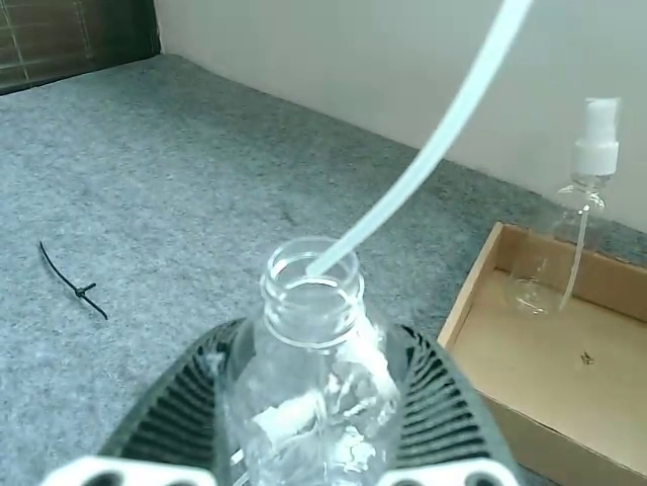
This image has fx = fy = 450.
Relative to the camera, the cardboard box seen at (x=596, y=405) sits at a depth of 27 centimeters.
The point at (x=109, y=119) and the bottle seen at (x=303, y=324) sit about 51 centimeters from each other.
The distance between the camera and the bottle seen at (x=303, y=324) comes out to 11 centimeters.
A string stretched from the cardboard box seen at (x=596, y=405) to the point at (x=615, y=100) would measure 17 centimeters.
Of the point at (x=291, y=83) and the point at (x=615, y=100), the lower depth value goes to the point at (x=615, y=100).
